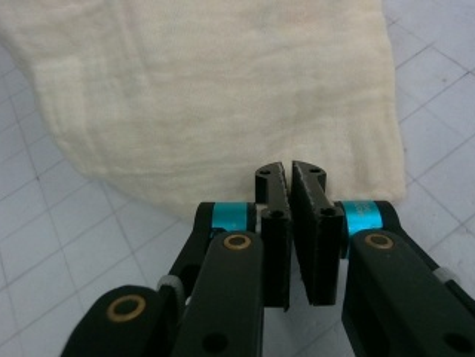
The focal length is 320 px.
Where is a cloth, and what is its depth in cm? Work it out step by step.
Location: (193, 91)
Endpoints: (39, 108), (394, 108)
Span in the image = 394 - 39 = 355 px
Physical span ≈ 13.9 cm
Depth = focal length · physical span / span in the image = 320 · 13.9 / 355 = 12.5 cm
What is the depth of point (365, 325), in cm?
6.4
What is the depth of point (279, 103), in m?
0.118
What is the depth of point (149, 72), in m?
0.120
